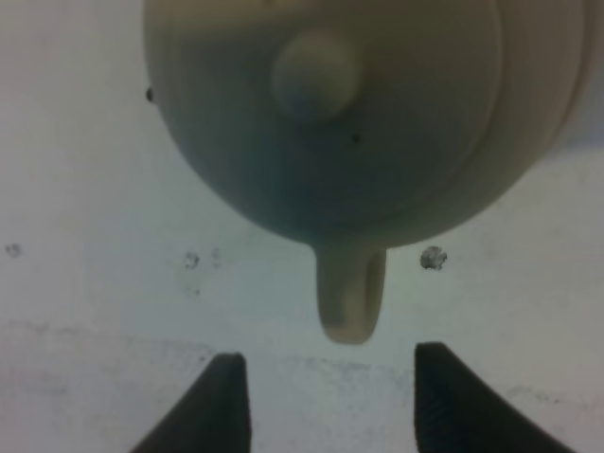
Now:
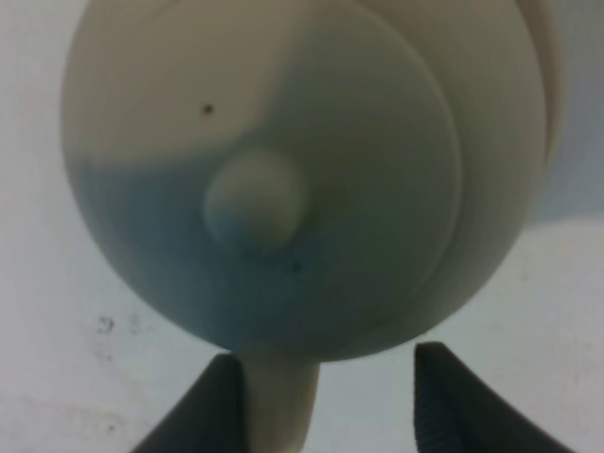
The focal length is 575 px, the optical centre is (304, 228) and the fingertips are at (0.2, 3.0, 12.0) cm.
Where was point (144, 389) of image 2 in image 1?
[229, 319]
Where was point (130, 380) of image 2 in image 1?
[216, 312]
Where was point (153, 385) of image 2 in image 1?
[237, 315]
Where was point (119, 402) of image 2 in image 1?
[208, 333]
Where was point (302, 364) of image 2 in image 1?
[359, 246]
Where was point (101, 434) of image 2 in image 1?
[193, 365]
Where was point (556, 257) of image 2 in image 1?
out of view
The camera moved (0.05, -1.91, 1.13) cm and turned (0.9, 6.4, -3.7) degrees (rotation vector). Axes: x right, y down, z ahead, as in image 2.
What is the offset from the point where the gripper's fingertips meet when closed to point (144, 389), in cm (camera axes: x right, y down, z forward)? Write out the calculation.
Match in image 1: (229, 319)
Lens distortion: small
With the camera's turn undone = (229, 319) rotated by (-0.9, -6.4, 3.7) degrees = (156, 323)
Parallax in y = 323 − 389 = -66 px
Pixels from centre = 323 − 228 = 95 px
Depth = (focal length × move down − pixels from centre × move ahead) ÷ parallax = (575 × (-1.91) − 95 × 1.13) ÷ (-66) = (-1098.25 − 107.35) ÷ (-66) = -1205.6 ÷ (-66) = 18.3 cm
Right of the camera = (x − centre x) × depth ÷ focal length = (144 − 304) × 18.3 ÷ 575 = -5.1 cm
Down from the camera = (y − centre y) × depth ÷ focal length = (389 − 228) × 18.3 ÷ 575 = 5.1 cm
Offset = (right, down, depth) − fingertips = (-5.1, 5.1, 18.3) − (0.2, 3.0, 12.0) = (-5.3, 2.1, 6.3) cm
Is that point where the fingertips would close? no
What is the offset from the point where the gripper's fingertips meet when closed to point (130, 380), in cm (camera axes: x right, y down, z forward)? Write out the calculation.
Match in image 1: (216, 312)
Lens distortion: small
With the camera's turn undone = (216, 312) rotated by (-0.9, -6.4, 3.7) degrees = (143, 315)
Parallax in y = 315 − 380 = -65 px
Pixels from centre = 315 − 228 = 87 px
Depth = (focal length × move down − pixels from centre × move ahead) ÷ parallax = (575 × (-1.91) − 87 × 1.13) ÷ (-65) = (-1098.25 − 98.31) ÷ (-65) = -1196.56 ÷ (-65) = 18.4 cm
Right of the camera = (x − centre x) × depth ÷ focal length = (130 − 304) × 18.4 ÷ 575 = -5.6 cm
Down from the camera = (y − centre y) × depth ÷ focal length = (380 − 228) × 18.4 ÷ 575 = 4.9 cm
Offset = (right, down, depth) − fingertips = (-5.6, 4.9, 18.4) − (0.2, 3.0, 12.0) = (-5.8, 1.9, 6.4) cm
Is that point where the fingertips would close? no
